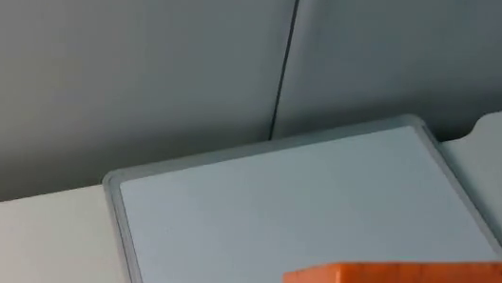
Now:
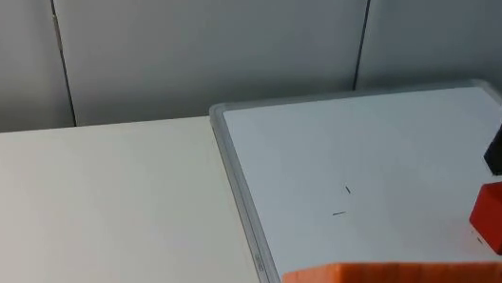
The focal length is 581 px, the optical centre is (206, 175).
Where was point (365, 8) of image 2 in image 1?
[285, 54]
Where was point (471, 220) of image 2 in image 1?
out of view
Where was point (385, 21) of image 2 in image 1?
[308, 66]
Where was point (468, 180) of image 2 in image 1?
out of view
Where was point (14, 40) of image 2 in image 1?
out of view
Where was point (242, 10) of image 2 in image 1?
[135, 66]
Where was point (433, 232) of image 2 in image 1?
out of view
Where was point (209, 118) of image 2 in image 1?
[103, 189]
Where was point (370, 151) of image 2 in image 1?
[289, 243]
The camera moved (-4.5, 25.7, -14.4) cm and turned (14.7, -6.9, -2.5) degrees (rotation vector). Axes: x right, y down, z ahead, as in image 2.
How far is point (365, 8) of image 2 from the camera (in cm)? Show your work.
In image 1: (285, 54)
Lens distortion: small
Corrected for the turn = (285, 54) rotated by (-14.7, 6.9, 2.5) degrees = (358, 209)
Parallax in y = 209 − 8 = 201 px
Pixels from centre = 209 − 175 = 34 px
Depth = (focal length × move down − pixels from centre × move ahead) ÷ parallax = (581 × 25.7 − 34 × (-14.4)) ÷ 201 = (14931.7 − (-489.6)) ÷ 201 = 15421.3 ÷ 201 = 76.7 cm
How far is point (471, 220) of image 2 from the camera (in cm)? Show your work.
In image 1: out of view, so can't triangulate
Depth by eye ≈ 60.1 cm
